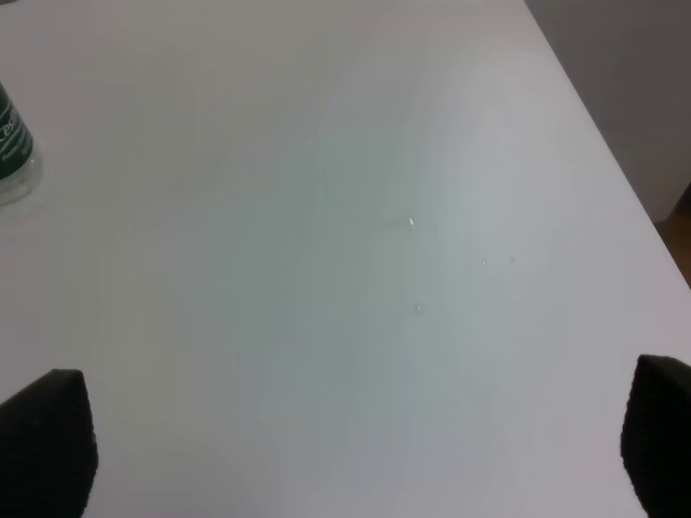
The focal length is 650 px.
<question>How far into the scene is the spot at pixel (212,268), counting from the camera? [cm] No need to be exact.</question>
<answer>42 cm</answer>
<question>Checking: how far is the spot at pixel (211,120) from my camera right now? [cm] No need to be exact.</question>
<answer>50 cm</answer>
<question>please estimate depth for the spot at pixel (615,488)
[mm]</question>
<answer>332 mm</answer>
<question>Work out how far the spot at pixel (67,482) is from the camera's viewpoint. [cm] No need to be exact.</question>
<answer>11 cm</answer>
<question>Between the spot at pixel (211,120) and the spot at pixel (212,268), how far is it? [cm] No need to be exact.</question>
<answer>14 cm</answer>
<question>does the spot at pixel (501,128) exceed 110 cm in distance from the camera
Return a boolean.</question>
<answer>false</answer>
